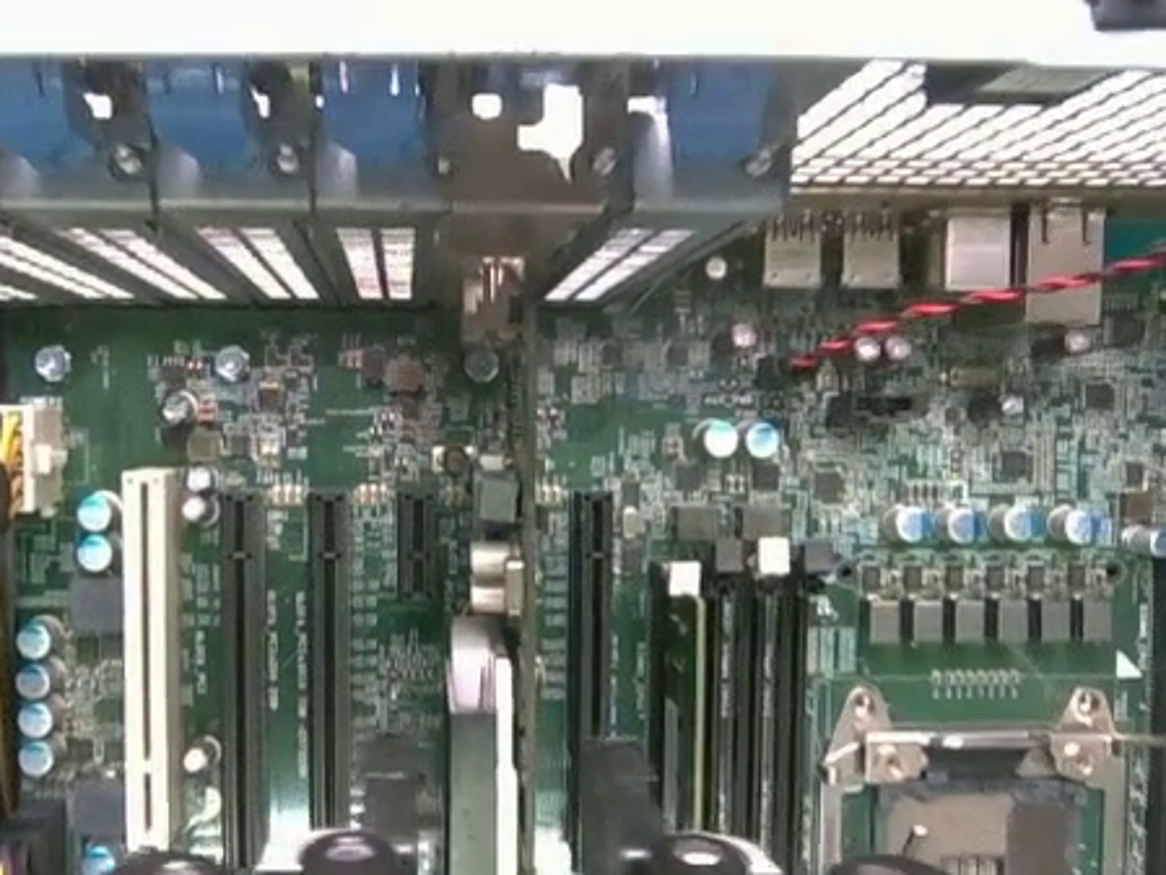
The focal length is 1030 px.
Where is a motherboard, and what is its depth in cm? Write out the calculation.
Pixel: (367, 559)
Endpoints: (22, 709), (1157, 582)
Apparent size = sqrt((1157 - 22)**2 + (709 - 582)**2) = 1142 px
True size ~ 27.3 cm
Depth = focal length * true size / apparent size = 1030 * 27.3 / 1142 = 24.6 cm
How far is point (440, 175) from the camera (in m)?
0.13
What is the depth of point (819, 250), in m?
0.23
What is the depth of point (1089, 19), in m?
0.09
